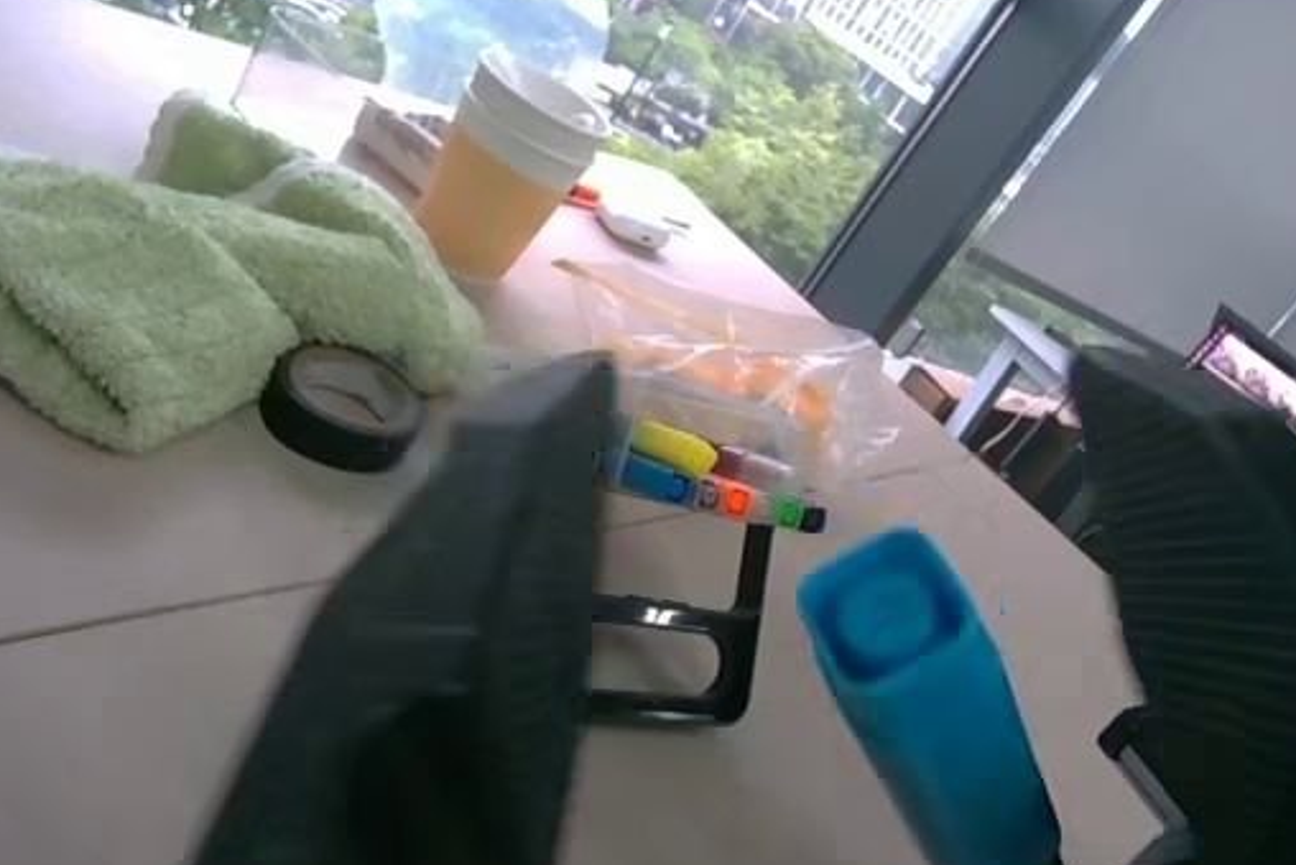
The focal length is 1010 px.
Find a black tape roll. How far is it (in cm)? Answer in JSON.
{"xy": [338, 406], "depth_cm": 33.0}
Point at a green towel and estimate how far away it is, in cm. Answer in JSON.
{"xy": [133, 304], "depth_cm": 27.6}
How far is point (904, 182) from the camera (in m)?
1.59
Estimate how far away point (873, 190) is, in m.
1.55
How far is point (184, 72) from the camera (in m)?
0.49
